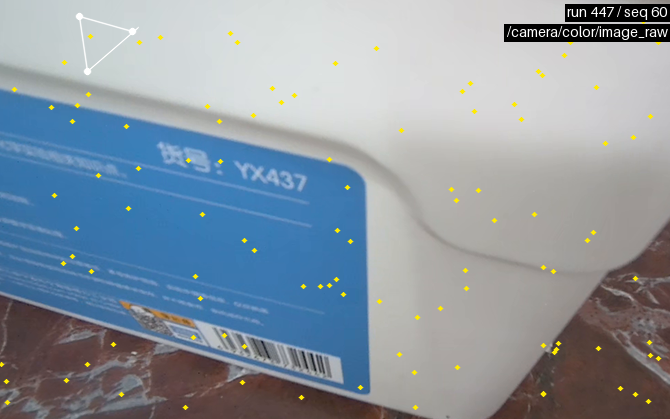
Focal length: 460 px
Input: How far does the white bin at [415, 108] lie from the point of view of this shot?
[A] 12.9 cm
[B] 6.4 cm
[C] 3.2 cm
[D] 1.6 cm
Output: B
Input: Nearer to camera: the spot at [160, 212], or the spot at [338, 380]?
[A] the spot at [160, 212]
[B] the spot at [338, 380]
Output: A
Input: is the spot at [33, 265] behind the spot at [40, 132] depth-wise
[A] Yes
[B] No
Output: A
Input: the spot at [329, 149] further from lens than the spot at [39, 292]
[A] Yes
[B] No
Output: B
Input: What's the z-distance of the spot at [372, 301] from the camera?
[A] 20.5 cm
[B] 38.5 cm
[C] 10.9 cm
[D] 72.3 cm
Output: C
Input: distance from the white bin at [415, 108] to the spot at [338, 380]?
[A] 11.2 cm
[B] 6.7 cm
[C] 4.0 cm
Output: A
